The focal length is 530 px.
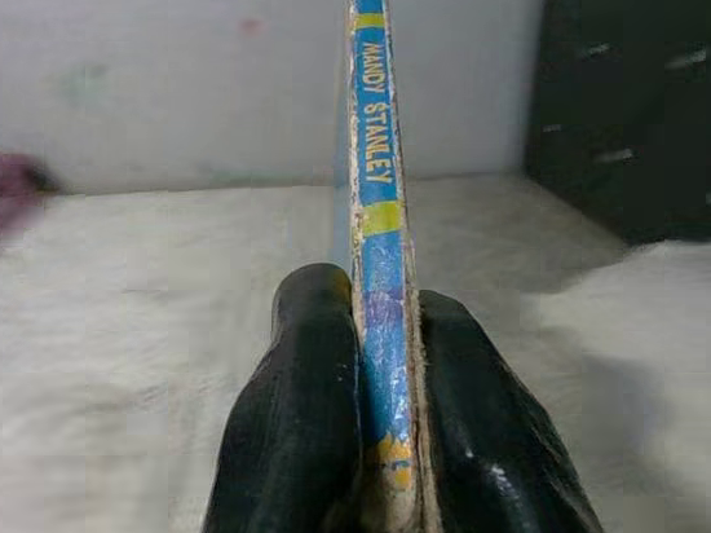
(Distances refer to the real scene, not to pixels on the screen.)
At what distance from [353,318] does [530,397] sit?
26mm

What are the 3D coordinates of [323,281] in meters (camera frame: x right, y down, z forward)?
(-0.005, 0.002, 0.085)

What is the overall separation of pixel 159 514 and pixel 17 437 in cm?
22.5

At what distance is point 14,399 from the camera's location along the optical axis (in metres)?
0.648

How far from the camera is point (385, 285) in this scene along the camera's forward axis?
0.078 metres

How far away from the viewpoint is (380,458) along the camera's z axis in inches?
2.52

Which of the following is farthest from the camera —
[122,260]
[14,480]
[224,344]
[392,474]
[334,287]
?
[122,260]

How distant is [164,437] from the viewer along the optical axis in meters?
0.586

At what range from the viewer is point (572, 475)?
0.202 ft

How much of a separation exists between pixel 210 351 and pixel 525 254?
58.6 centimetres

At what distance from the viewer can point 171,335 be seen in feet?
2.508

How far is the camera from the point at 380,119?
0.329ft

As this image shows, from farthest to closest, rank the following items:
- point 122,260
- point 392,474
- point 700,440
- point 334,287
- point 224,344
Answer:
point 122,260, point 224,344, point 700,440, point 334,287, point 392,474

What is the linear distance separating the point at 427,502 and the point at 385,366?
17 millimetres

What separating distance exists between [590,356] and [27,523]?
59.9cm

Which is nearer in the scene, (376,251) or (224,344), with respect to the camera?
(376,251)

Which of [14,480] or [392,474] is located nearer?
[392,474]

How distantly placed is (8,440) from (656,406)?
68.3 centimetres

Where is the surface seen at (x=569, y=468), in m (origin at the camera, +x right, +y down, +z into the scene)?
(0.025, 0.024, 0.062)

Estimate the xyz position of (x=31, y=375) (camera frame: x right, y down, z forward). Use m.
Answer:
(-0.437, 0.147, 0.687)

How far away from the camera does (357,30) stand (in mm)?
117

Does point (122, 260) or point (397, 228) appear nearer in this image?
point (397, 228)

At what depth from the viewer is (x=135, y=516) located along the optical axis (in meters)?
0.496
